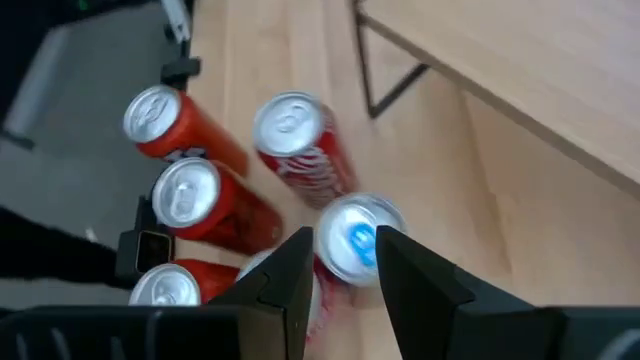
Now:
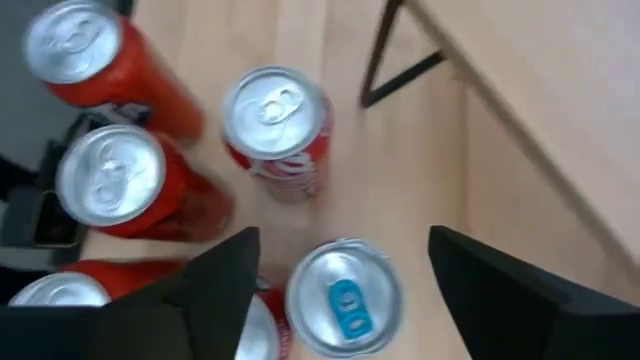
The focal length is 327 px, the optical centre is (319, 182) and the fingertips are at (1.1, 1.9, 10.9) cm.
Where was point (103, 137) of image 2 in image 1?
[177, 168]
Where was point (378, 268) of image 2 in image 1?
[382, 210]
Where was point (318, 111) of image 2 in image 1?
[321, 115]
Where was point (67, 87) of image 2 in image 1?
[149, 143]
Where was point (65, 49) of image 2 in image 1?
[146, 120]
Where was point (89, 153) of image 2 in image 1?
[169, 180]
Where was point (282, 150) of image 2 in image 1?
[298, 148]
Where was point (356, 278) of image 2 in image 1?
[366, 219]
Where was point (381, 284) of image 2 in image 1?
[385, 220]
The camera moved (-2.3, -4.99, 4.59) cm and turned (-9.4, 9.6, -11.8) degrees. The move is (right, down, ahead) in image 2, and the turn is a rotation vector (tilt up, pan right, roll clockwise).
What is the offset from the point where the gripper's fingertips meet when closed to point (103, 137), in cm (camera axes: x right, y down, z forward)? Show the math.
Match in image 1: (177, 168)
Lens distortion: small
Corrected for the turn = (177, 168) rotated by (9.4, -9.6, 11.8) degrees = (113, 71)
Parallax in y = 71 - 137 = -66 px
Pixels from centre = 71 - 182 = -111 px
Depth = (focal length * move down - pixels from centre * move ahead) / parallax = (327 * (-4.99) - (-111) * 4.59) / (-66) = (-1631.73 - (-509.49)) / (-66) = -1122.24 / (-66) = 17.0 cm
Right of the camera = (x - centre x) * depth / focal length = (103 - 319) * 17.0 / 327 = -11.2 cm
Down from the camera = (y - centre y) * depth / focal length = (137 - 182) * 17.0 / 327 = -2.3 cm
Offset = (right, down, depth) - fingertips = (-11.2, -2.3, 17.0) - (1.1, 1.9, 10.9) = (-12.3, -4.2, 6.1) cm
Between the fingers? no
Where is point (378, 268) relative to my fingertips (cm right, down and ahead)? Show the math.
Match in image 1: (382, 210)
Lens distortion: small
Corrected for the turn = (382, 210) rotated by (9.4, -9.6, 11.8) degrees = (325, 163)
Parallax in y = 163 - 268 = -105 px
Pixels from centre = 163 - 182 = -19 px
Depth = (focal length * move down - pixels from centre * move ahead) / parallax = (327 * (-4.99) - (-19) * 4.59) / (-105) = (-1631.73 - (-87.21)) / (-105) = -1544.52 / (-105) = 14.7 cm
Right of the camera = (x - centre x) * depth / focal length = (378 - 319) * 14.7 / 327 = 2.7 cm
Down from the camera = (y - centre y) * depth / focal length = (268 - 182) * 14.7 / 327 = 3.9 cm
Offset = (right, down, depth) - fingertips = (2.7, 3.9, 14.7) - (1.1, 1.9, 10.9) = (1.6, 2.0, 3.8) cm
Between the fingers? no
